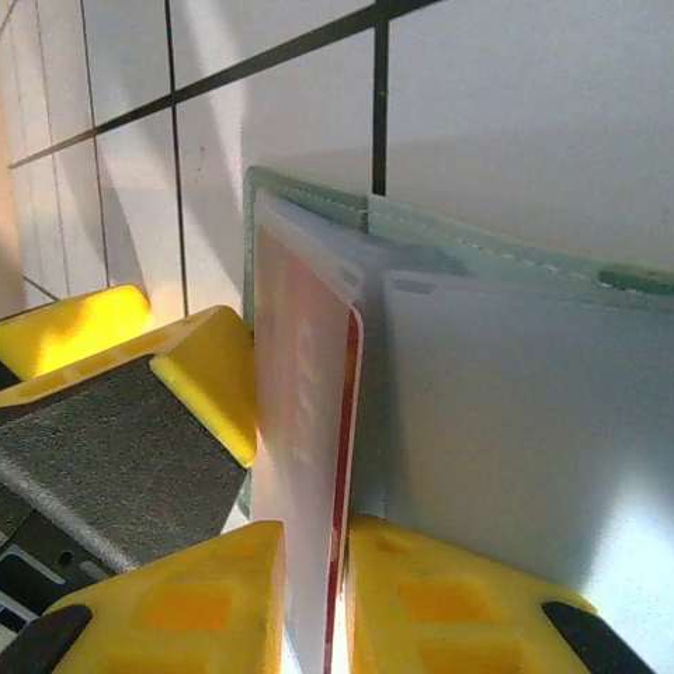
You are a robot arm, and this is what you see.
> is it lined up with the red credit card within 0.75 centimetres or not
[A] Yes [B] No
[B] No
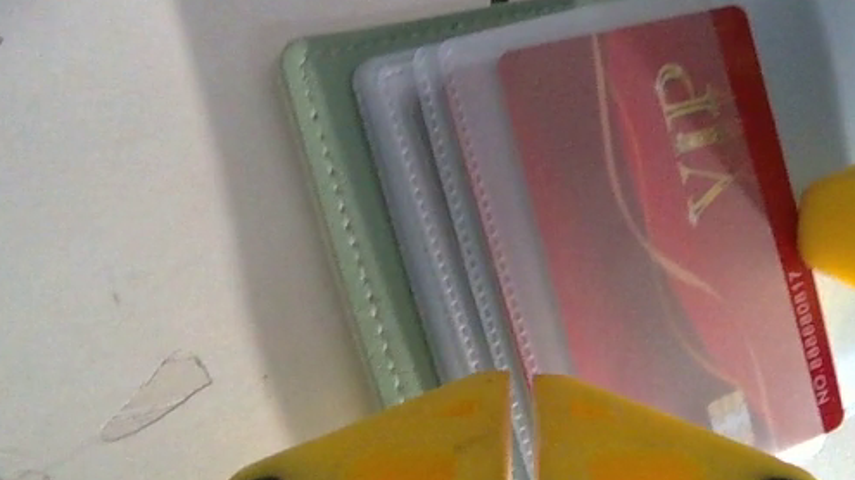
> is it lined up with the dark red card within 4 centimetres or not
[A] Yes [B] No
[A] Yes
